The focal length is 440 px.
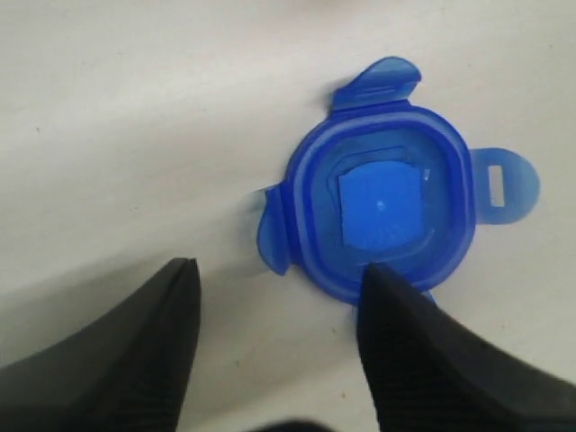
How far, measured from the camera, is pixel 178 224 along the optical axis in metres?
0.17

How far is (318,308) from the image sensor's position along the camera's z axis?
188 millimetres

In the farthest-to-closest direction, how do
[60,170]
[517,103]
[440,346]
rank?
[517,103] > [60,170] > [440,346]

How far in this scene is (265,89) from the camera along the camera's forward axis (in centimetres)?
17.2

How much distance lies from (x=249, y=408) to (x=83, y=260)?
9.0cm

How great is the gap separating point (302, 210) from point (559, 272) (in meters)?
0.13

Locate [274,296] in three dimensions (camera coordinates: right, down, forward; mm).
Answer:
(-5, 41, 182)

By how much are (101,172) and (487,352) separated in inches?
5.38

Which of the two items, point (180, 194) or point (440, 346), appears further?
point (180, 194)

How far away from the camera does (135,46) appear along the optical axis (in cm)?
16.0

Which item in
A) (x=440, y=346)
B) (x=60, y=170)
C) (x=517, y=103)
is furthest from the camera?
(x=517, y=103)

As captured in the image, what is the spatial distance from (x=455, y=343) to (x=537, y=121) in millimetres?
157

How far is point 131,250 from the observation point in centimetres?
16.7

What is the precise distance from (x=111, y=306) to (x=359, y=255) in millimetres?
100

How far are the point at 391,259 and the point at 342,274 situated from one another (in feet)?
0.08

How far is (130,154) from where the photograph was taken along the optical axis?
0.16m

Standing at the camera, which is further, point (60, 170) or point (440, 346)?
point (60, 170)

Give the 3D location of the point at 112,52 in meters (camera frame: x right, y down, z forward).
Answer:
(-0.061, -0.051, 0.158)

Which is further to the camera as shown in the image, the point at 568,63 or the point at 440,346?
the point at 568,63

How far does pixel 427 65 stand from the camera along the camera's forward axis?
18.6 centimetres

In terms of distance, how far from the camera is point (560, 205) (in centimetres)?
21.0

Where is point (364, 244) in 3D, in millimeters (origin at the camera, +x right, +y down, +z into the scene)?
(33, 20, 187)

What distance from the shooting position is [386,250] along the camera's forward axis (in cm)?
18.9
